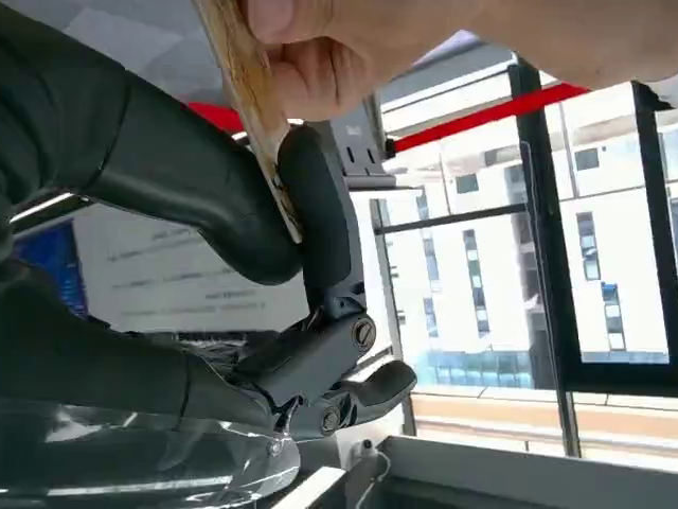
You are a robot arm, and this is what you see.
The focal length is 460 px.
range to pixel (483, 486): 334.8 centimetres
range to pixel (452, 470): 347.9 centimetres
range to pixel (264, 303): 355.4 centimetres
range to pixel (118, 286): 469.8 centimetres
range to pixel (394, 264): 422.9 centimetres
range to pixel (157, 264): 426.2 centimetres
